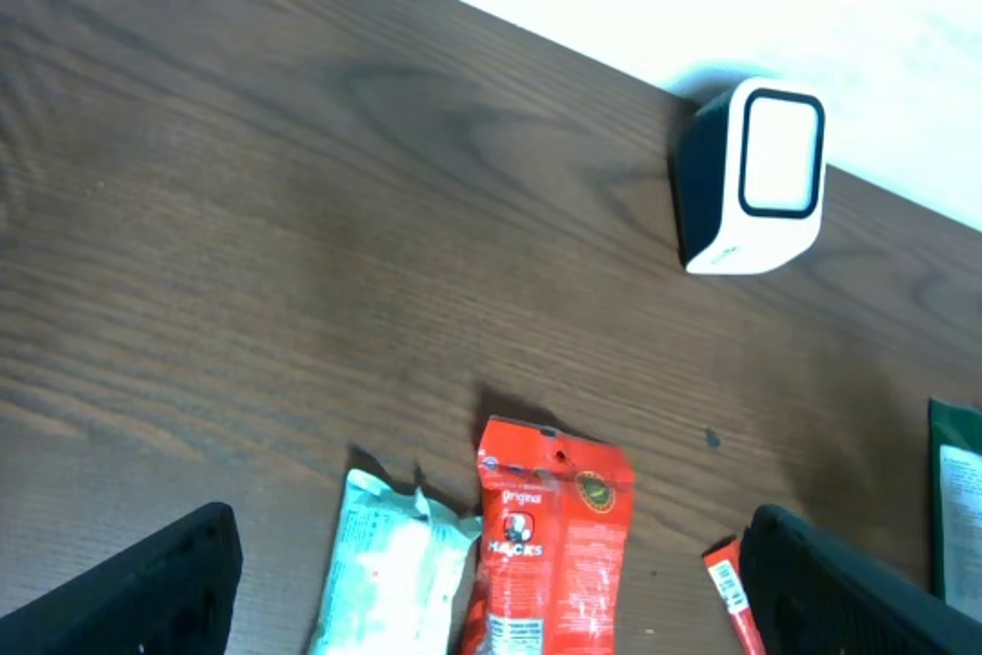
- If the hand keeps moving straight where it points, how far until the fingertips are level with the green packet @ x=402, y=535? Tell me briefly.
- Approximately 16.5 cm.
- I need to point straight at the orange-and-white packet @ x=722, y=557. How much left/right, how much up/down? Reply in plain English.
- 16.6 cm to the right and 25.3 cm down to line up with the orange-and-white packet @ x=722, y=557.
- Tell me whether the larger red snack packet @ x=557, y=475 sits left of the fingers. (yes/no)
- No.
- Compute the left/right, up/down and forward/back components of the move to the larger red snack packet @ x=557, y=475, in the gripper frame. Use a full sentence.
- It's 4.3 cm to the right, 16.3 cm down and 20.8 cm forward.
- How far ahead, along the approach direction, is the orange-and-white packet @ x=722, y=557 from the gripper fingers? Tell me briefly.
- Estimated 22.9 cm.
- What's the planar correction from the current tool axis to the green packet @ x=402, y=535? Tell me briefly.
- Go 4.5 cm to the left and 16.8 cm down.
